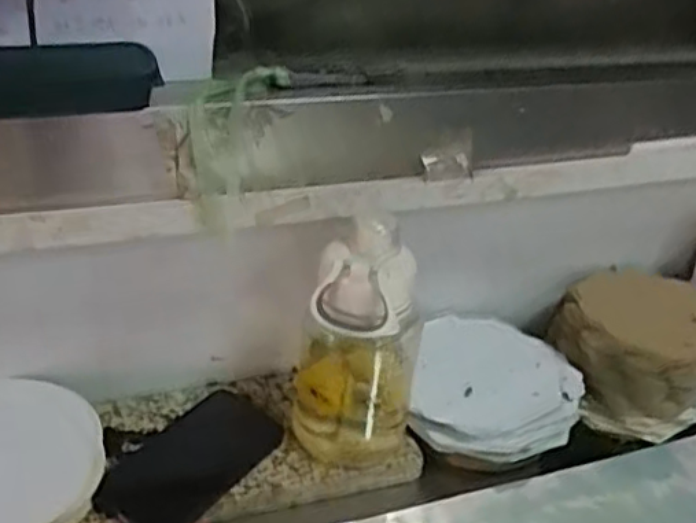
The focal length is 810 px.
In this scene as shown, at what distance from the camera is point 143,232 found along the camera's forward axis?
52.6 cm

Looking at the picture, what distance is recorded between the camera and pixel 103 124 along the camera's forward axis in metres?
0.50

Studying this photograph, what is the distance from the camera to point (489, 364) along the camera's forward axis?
2.324ft

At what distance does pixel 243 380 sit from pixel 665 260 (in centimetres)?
45.5

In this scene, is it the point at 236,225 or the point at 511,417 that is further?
the point at 511,417

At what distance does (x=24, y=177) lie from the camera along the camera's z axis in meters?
0.50

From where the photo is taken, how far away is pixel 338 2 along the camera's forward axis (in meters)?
0.74

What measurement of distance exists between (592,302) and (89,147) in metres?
0.47

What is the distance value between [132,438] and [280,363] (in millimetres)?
143

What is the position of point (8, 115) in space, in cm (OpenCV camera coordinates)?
(-20.3, -8.7, 47.6)

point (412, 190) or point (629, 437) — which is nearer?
point (412, 190)

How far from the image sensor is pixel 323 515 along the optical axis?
0.64 m

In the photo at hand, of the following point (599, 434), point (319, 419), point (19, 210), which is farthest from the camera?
point (599, 434)

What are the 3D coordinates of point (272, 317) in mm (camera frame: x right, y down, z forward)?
(-63, 47, 669)

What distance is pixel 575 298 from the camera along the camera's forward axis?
0.75 metres

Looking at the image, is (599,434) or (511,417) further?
(599,434)

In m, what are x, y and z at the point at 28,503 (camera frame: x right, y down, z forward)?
(-0.246, 0.186, 0.607)

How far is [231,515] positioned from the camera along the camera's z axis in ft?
2.01

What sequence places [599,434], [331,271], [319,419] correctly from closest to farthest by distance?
[331,271] → [319,419] → [599,434]

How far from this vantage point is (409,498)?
0.66m

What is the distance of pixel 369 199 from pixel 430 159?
0.05m

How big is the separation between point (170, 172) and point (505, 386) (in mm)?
340

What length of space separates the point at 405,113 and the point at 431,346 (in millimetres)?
220
